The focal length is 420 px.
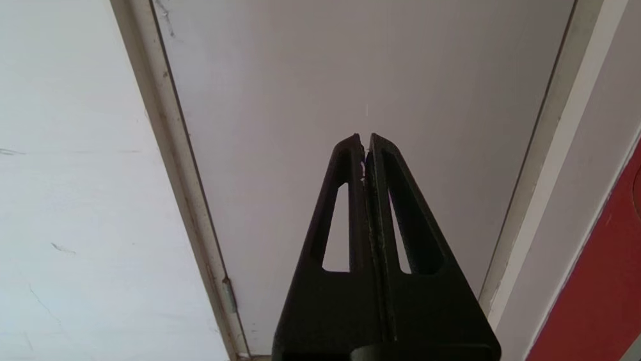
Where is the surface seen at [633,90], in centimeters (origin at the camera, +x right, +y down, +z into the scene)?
(40.4, -11.6, 52.0)

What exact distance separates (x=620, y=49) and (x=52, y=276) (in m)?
1.00

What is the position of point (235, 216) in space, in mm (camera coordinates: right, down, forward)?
(-148, 62, 731)

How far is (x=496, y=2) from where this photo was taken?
1.616ft

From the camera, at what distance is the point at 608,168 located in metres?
0.60

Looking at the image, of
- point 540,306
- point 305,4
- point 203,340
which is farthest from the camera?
point 203,340

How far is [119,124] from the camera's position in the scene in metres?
0.58

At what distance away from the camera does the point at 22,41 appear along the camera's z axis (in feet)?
1.67

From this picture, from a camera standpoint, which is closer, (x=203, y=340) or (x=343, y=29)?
(x=343, y=29)

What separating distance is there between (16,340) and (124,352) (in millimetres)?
245

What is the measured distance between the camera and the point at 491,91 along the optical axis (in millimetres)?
569

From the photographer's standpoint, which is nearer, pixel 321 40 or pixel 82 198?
pixel 321 40

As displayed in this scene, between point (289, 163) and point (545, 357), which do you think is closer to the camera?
point (289, 163)

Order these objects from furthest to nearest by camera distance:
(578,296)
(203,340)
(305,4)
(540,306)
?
1. (203,340)
2. (540,306)
3. (578,296)
4. (305,4)

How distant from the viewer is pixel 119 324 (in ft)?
3.00

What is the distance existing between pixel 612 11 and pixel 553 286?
0.51 metres

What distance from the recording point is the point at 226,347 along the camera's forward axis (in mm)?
966

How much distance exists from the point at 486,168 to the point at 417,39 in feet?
0.82

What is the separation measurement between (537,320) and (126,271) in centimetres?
82.1

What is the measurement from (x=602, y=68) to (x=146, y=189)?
663mm

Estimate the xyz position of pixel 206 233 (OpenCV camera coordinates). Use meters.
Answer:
(-0.206, 0.096, 0.762)

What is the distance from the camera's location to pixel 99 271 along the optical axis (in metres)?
0.80

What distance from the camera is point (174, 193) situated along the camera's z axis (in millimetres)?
660
